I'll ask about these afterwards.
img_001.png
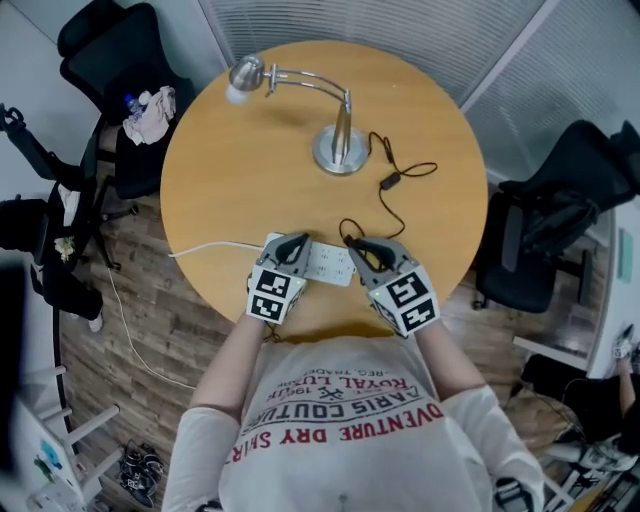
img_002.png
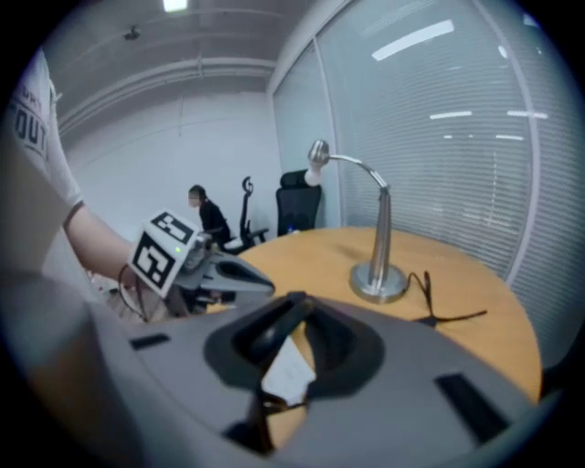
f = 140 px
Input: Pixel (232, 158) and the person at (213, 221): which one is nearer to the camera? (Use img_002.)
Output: person at (213, 221)
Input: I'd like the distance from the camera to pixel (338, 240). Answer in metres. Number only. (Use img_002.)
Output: 0.64
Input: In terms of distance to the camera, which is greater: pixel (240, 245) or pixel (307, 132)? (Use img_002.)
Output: pixel (240, 245)
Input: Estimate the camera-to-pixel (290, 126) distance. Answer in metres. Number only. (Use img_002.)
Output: 1.40
